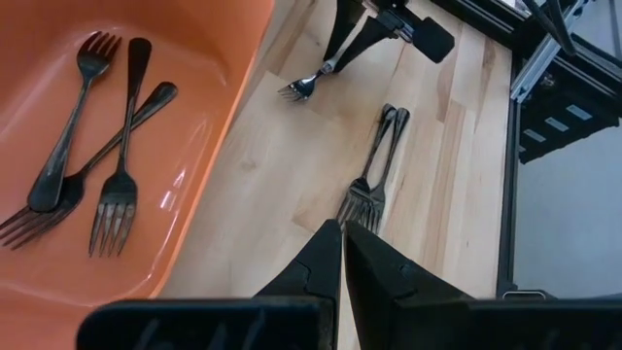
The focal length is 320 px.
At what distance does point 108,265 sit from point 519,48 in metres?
0.63

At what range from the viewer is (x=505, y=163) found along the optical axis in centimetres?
40.9

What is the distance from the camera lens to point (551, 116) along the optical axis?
58.0 cm

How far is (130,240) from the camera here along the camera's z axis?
0.771ft

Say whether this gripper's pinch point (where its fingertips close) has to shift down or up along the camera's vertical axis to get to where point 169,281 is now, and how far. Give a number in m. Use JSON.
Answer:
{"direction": "down", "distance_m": 0.059}

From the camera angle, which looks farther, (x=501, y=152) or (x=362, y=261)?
(x=501, y=152)

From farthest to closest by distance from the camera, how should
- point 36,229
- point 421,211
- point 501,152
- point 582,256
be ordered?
point 582,256 → point 501,152 → point 421,211 → point 36,229

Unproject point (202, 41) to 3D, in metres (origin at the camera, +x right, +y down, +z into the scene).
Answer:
(-0.106, -0.131, 0.299)

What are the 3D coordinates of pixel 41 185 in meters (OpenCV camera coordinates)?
(-0.199, 0.005, 0.227)

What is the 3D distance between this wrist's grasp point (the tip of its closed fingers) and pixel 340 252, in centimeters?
2.9

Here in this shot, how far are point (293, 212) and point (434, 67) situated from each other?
1.008ft

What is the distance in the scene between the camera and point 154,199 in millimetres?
251

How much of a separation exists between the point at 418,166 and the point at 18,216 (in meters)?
0.36

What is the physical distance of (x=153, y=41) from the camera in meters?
0.30

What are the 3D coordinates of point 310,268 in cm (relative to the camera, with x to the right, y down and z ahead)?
(-0.1, 2.0, 7.0)

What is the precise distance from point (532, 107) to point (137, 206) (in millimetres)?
656

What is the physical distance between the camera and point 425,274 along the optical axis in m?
0.07

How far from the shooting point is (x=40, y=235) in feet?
0.71

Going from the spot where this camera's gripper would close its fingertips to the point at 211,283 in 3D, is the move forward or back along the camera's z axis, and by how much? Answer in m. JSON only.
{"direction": "forward", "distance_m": 0.135}

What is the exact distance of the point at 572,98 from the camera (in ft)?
1.77

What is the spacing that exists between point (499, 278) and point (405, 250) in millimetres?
114

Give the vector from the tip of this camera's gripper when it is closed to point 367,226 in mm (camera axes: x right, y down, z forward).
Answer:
(42, 27, 196)

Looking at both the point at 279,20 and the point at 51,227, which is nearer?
the point at 51,227

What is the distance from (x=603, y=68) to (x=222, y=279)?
0.70m

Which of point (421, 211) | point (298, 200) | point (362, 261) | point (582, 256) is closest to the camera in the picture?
point (362, 261)

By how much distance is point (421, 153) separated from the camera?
0.37 metres

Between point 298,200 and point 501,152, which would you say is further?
point 501,152
